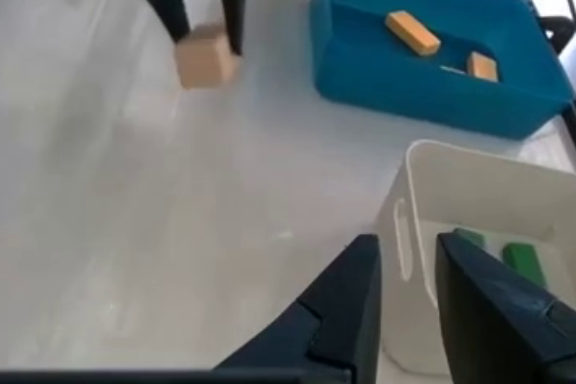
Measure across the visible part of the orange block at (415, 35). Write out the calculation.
Actual size ≈ 6.3 cm
Opposite edges: (391, 13), (435, 53)
Apparent size = √((435 − 391)² + (53 − 13)²) = 59 px
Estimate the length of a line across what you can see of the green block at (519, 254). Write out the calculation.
Actual size ≈ 3.4 cm
Opposite edges: (506, 244), (542, 272)
Apparent size = √((542 − 506)² + (272 − 244)²) = 46 px
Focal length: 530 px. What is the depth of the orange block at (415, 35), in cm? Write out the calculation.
Depth = focal length × actual size ÷ apparent size = 530 × 6.3 ÷ 59 = 56.6 cm
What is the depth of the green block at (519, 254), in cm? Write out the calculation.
Depth = focal length × actual size ÷ apparent size = 530 × 3.4 ÷ 46 = 39.2 cm
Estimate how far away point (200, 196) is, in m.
0.360
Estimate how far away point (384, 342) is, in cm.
33.6
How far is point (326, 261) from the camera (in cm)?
36.4
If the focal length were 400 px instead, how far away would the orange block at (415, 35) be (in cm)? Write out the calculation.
Depth = focal length × actual size ÷ apparent size = 400 × 6.3 ÷ 59 = 42.7 cm
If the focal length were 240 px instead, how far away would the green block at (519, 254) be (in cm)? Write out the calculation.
Depth = focal length × actual size ÷ apparent size = 240 × 3.4 ÷ 46 = 17.7 cm
